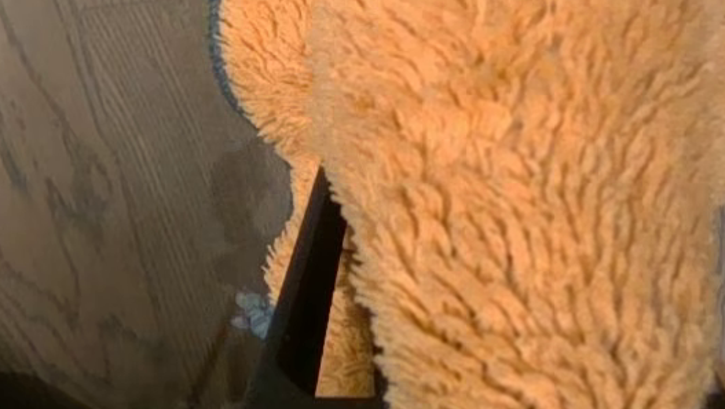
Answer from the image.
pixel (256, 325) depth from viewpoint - 552 mm
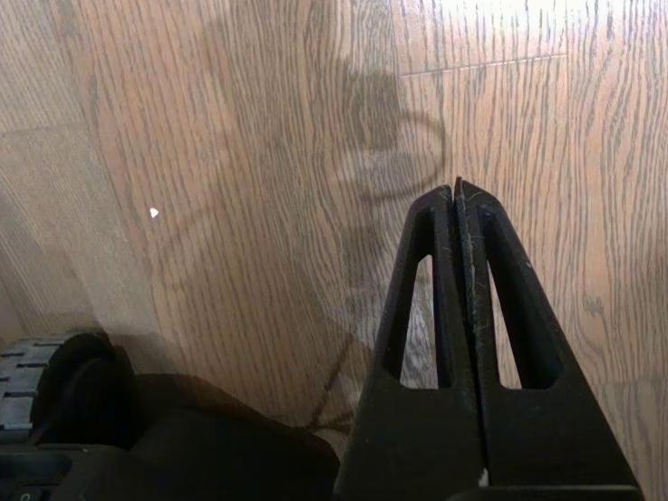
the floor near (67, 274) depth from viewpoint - 556 mm
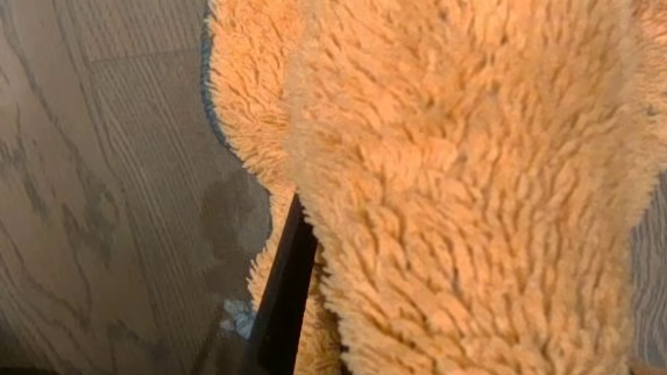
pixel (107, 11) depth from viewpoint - 456 mm
